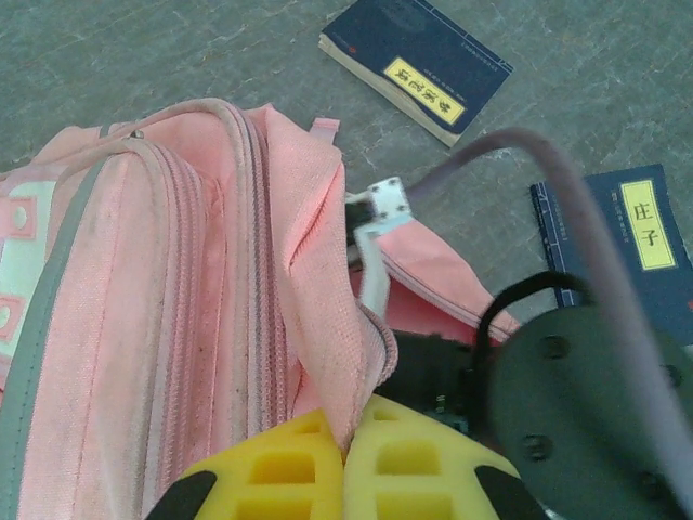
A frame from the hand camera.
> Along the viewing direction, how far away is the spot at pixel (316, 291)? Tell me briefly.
Looks like 8.9 cm.
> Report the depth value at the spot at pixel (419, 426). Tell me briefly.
7.5 cm, roughly.
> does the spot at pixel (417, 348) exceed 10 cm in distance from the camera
Yes
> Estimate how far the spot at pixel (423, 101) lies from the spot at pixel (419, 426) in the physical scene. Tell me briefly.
Looks like 43.2 cm.
